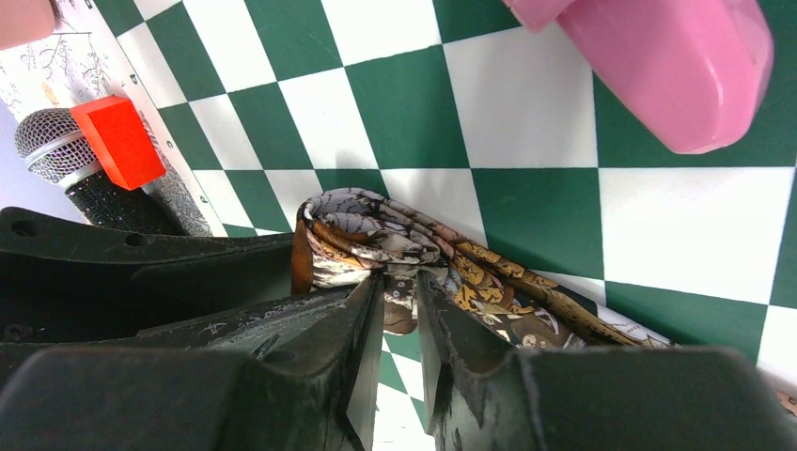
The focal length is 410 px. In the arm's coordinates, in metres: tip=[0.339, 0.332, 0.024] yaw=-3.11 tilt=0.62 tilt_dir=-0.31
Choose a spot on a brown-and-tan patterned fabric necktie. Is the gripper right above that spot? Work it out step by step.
Brown-and-tan patterned fabric necktie: pixel (364, 234)
Spot straight below the gripper: (400, 279)
Offset right in the picture ~ -0.012 m
Offset up in the picture ~ 0.019 m
Picture right, in the arm's axes = (cos(yaw), sin(yaw)) = (cos(-3.11), sin(-3.11)) = (-1.000, -0.032)
Picture up, in the arm's axes = (-sin(yaw), cos(yaw)) = (0.032, -1.000)
Move = offset right * picture right + offset up * picture up = -0.012 * (-1.000, -0.032) + 0.019 * (0.032, -1.000) = (0.013, -0.019) m
Target = tip + move = (0.339, 0.332) + (0.013, -0.019) = (0.352, 0.313) m
Distance to move = sqrt(0.013**2 + (-0.019)**2) = 0.023 m
Lined up (within 0.02 m)? 0.023 >= 0.02, so no
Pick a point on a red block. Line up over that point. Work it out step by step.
Red block: pixel (106, 116)
Spot straight below the gripper: (400, 279)
Offset right in the picture ~ -0.204 m
Offset up in the picture ~ 0.015 m
Picture right, in the arm's axes = (cos(yaw), sin(yaw)) = (cos(-3.11), sin(-3.11)) = (-1.000, -0.032)
Picture up, in the arm's axes = (-sin(yaw), cos(yaw)) = (0.032, -1.000)
Move = offset right * picture right + offset up * picture up = -0.204 * (-1.000, -0.032) + 0.015 * (0.032, -1.000) = (0.204, -0.008) m
Target = tip + move = (0.339, 0.332) + (0.204, -0.008) = (0.543, 0.324) m
Distance to move = sqrt(0.204**2 + (-0.008)**2) = 0.204 m
Lined up to begin with (within 0.02 m)? 0.204 >= 0.02, so no
